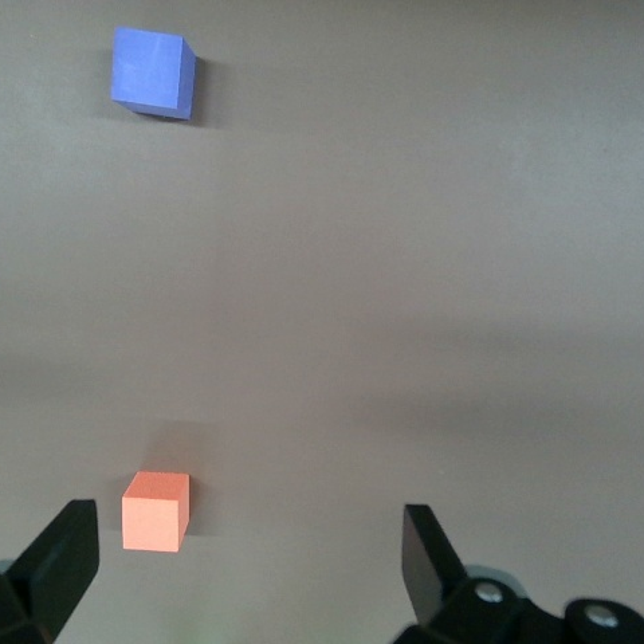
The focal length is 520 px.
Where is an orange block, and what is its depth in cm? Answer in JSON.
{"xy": [156, 511], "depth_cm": 55.3}
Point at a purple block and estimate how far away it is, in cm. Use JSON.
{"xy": [152, 71], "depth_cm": 45.3}
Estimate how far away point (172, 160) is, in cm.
52.8
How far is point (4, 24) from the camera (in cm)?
50.1
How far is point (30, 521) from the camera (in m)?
0.617
